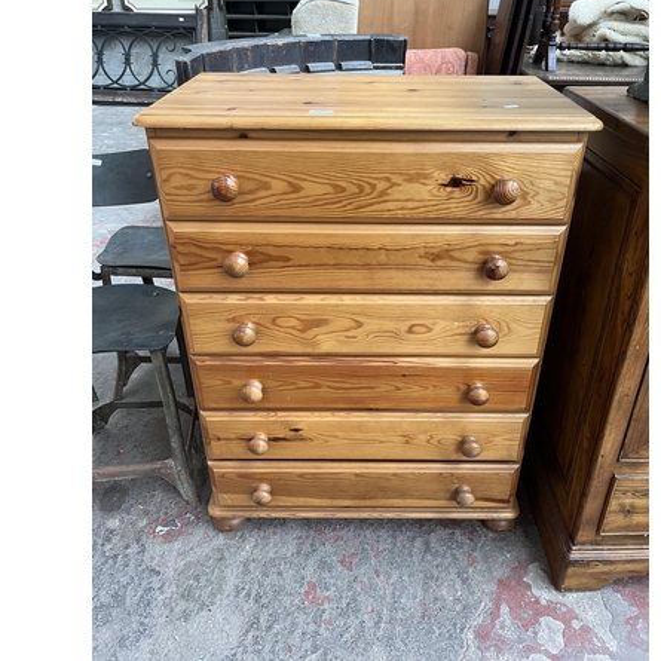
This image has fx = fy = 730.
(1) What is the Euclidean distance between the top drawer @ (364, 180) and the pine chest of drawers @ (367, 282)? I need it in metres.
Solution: 0.231 metres
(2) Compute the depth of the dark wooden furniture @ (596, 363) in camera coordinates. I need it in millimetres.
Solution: 1643 millimetres
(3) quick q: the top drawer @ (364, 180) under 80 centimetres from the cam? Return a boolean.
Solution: False
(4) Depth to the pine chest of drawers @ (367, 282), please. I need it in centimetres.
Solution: 155.5 centimetres
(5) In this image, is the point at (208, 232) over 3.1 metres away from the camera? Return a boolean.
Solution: False
